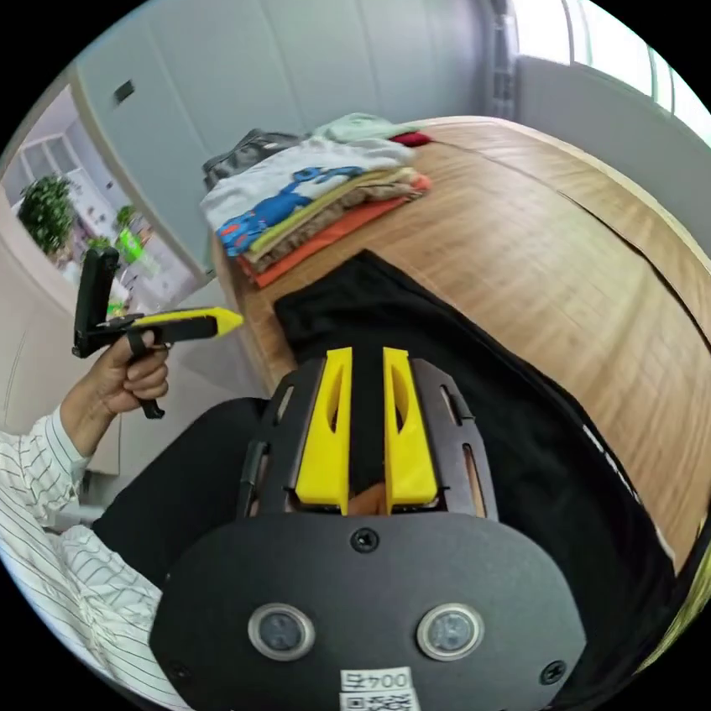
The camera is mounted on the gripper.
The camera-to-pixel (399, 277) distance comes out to 0.31 metres.
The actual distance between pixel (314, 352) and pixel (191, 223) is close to 1.53 metres.
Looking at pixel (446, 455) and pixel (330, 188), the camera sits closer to pixel (446, 455).
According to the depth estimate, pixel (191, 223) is 1.13 metres from the camera.
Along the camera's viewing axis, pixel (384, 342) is 0.28 metres out.
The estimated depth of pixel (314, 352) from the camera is 0.29 metres.
